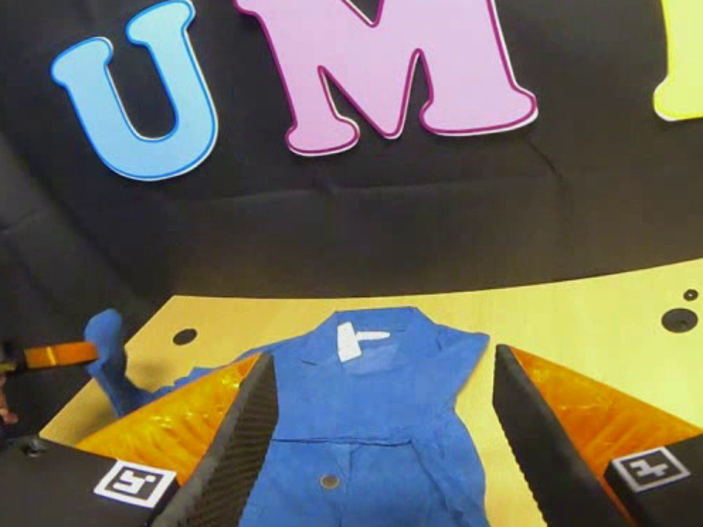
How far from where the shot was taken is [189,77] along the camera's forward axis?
598mm

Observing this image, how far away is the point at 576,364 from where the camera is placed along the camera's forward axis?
1.824ft

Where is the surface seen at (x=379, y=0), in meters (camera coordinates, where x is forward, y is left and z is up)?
(0.466, -0.032, 0.361)

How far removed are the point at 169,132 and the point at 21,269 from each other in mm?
611

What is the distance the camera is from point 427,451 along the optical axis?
1.589ft

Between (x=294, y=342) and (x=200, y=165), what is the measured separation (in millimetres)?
374

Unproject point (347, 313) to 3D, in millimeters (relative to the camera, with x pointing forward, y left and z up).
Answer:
(809, 7, -103)

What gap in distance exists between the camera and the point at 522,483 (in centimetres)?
42.0

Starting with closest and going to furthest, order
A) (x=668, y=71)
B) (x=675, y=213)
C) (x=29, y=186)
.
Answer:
(x=668, y=71) < (x=675, y=213) < (x=29, y=186)

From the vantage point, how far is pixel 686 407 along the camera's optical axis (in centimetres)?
41.2

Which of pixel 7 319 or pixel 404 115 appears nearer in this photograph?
pixel 404 115

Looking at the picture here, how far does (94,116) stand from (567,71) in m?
0.763

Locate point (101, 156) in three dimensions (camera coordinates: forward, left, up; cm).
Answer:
(73.4, 47.1, 20.3)

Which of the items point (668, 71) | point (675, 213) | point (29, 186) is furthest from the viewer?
point (29, 186)

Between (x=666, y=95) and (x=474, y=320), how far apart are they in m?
0.477

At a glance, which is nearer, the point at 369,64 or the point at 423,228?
the point at 369,64

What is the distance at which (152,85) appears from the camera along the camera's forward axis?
2.038ft

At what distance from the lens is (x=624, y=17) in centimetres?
39.7

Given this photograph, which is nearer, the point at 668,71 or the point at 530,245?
the point at 668,71

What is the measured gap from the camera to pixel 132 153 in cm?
71.2

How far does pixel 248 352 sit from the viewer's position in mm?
785

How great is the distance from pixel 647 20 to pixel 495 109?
0.247 m

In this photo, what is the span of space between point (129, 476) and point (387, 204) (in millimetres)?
635
